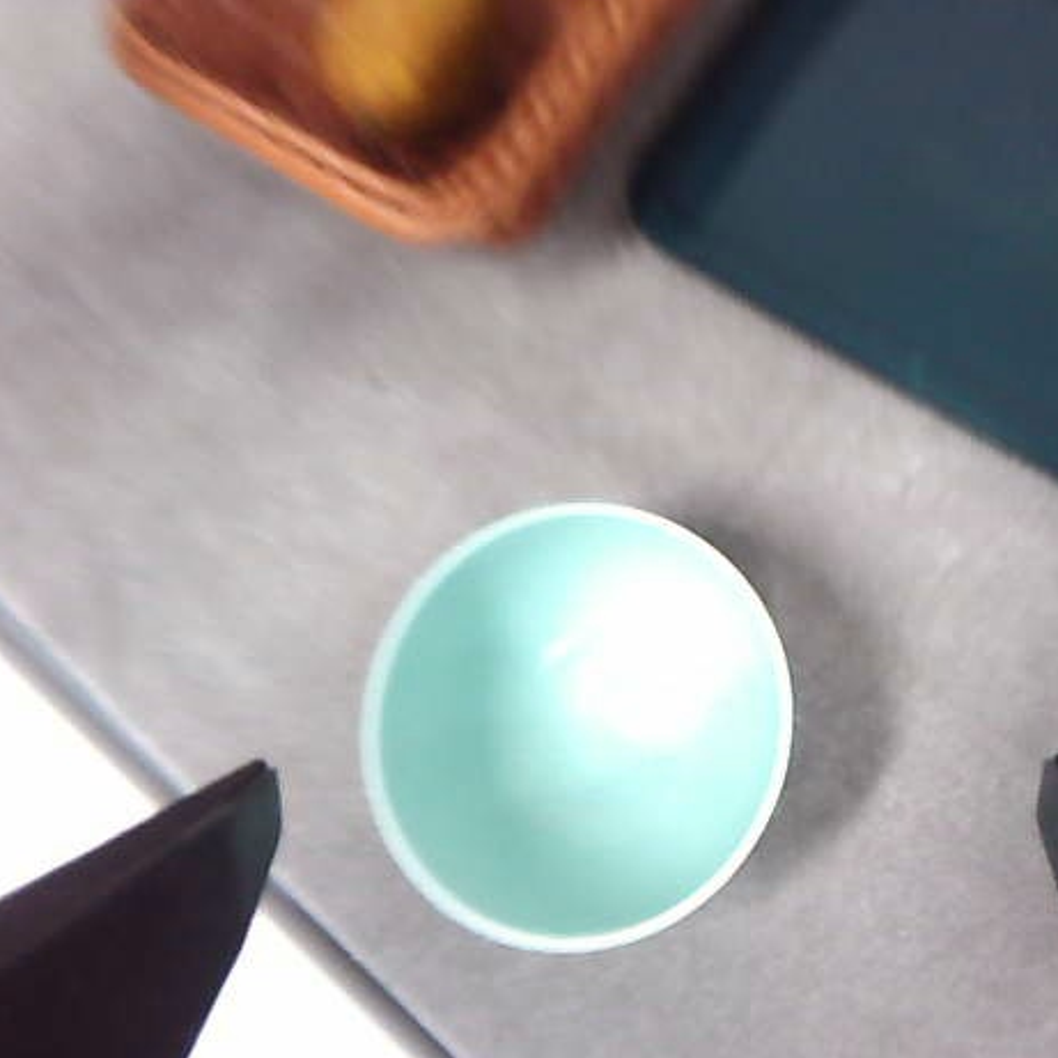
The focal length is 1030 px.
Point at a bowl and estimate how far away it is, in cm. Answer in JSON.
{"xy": [577, 726], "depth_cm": 32.9}
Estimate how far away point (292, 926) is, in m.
0.342
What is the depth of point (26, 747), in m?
0.377
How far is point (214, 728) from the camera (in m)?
0.362
